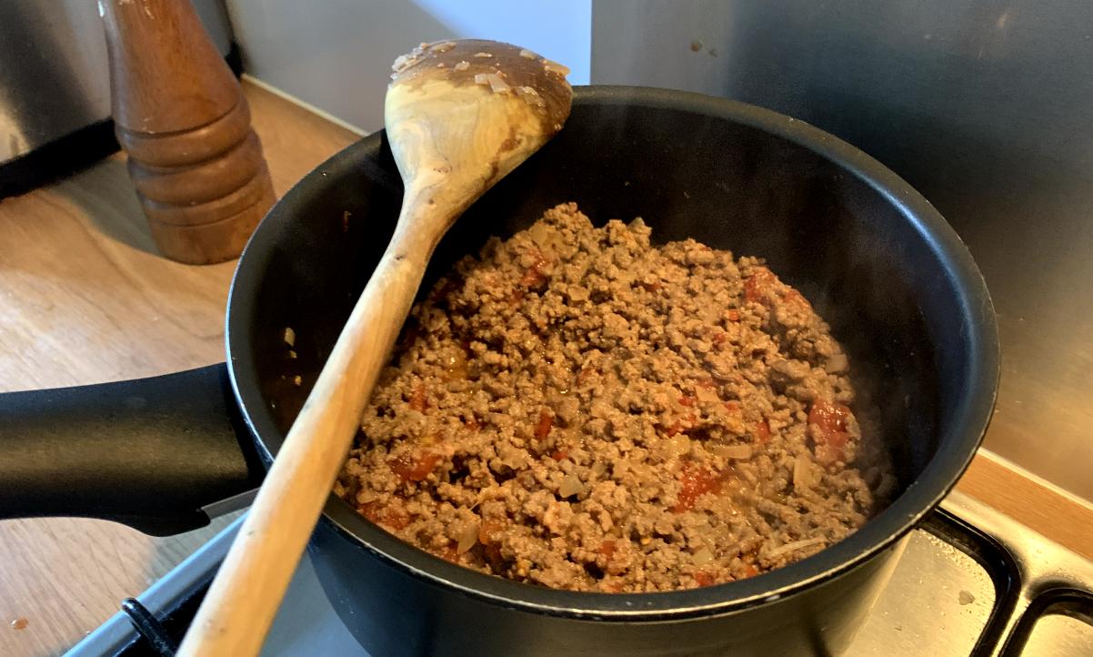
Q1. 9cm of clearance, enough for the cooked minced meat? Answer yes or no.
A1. No.

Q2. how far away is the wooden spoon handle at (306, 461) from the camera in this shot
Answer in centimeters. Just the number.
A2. 29.5

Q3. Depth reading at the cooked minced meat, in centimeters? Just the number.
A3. 41.1

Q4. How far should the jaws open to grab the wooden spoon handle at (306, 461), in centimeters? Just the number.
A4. 1.5

